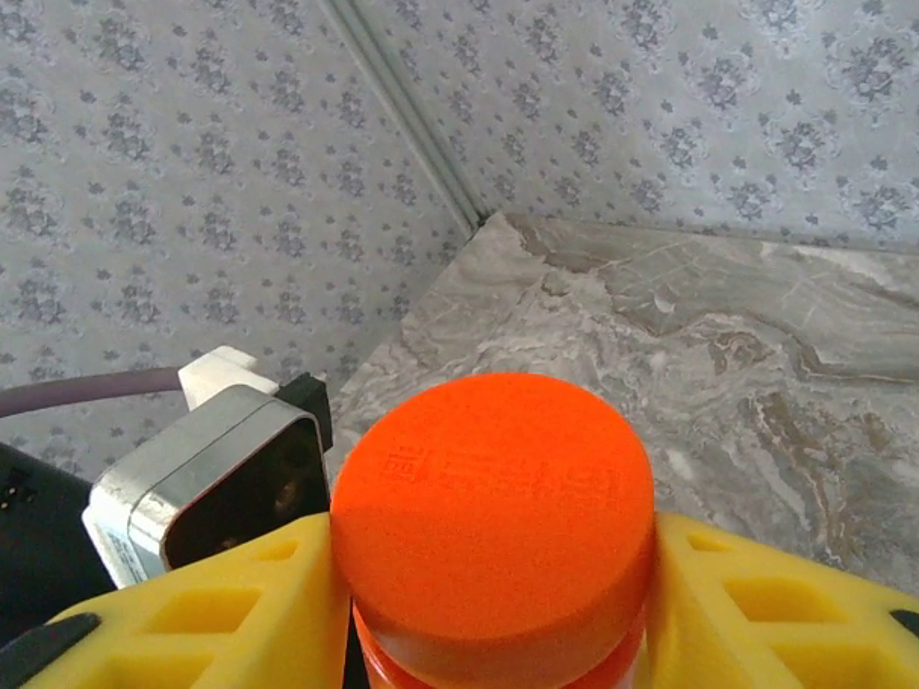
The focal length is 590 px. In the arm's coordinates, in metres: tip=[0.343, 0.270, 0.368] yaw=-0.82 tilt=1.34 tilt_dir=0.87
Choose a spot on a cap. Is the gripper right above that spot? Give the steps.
Cap: at (492, 483)
Going straight down, the gripper lands at: (493, 550)
Error right in the picture ≈ 0.005 m
Error up in the picture ≈ 0.005 m
Picture right, in the arm's axes = (cos(yaw), sin(yaw)) = (cos(-0.82), sin(-0.82)) = (0.682, -0.731)
Picture up, in the arm's axes = (-sin(yaw), cos(yaw)) = (0.731, 0.682)
Move = error right * picture right + error up * picture up = 0.005 * (0.682, -0.731) + 0.005 * (0.731, 0.682) = (0.007, 0.000) m
Goal = tip + move = (0.343, 0.270) + (0.007, 0.000) = (0.350, 0.270) m
Distance to move = sqrt(0.007^2 + 0.000^2) = 0.007 m
Lined up (within 0.02 m)? 0.007 < 0.02, so yes
